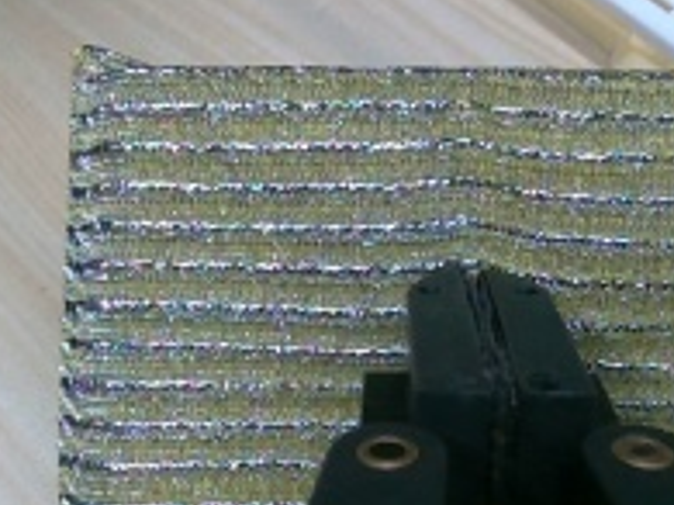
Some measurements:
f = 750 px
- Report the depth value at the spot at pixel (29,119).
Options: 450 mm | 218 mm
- 218 mm
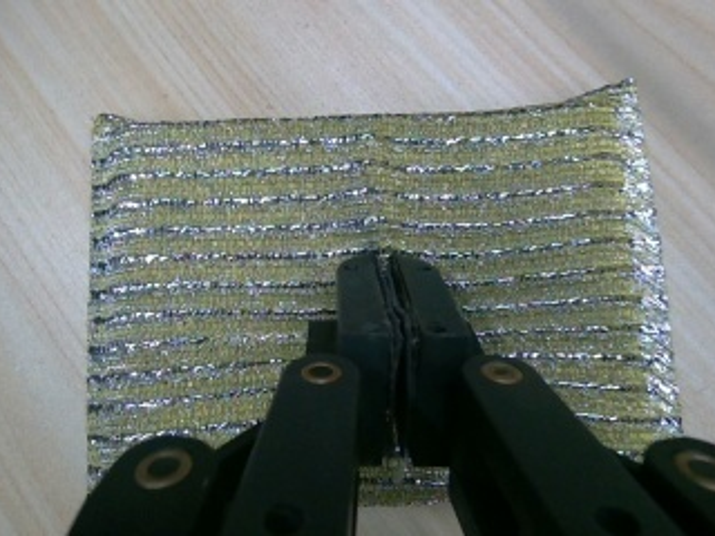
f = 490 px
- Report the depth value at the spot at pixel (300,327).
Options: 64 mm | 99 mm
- 99 mm
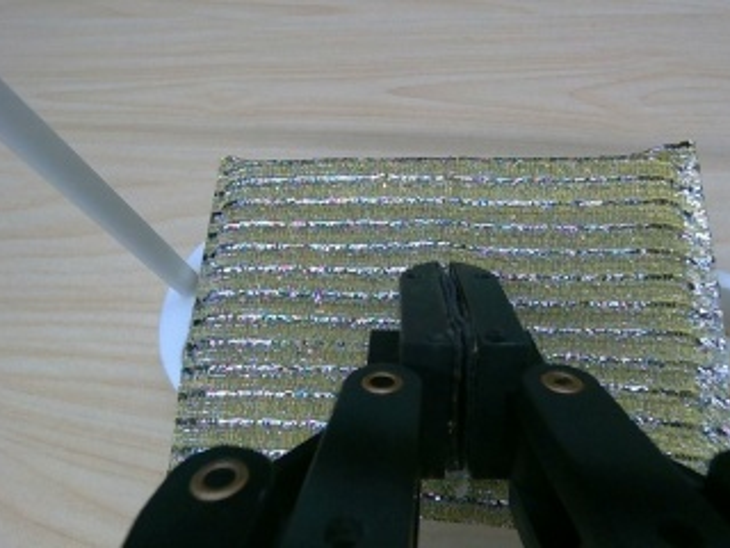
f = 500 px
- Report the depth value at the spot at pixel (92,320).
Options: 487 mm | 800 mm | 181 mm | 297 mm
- 181 mm
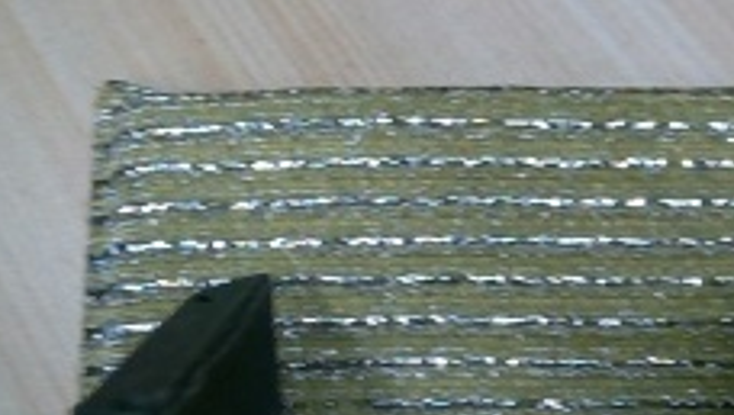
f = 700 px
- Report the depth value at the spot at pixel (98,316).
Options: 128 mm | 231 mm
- 128 mm
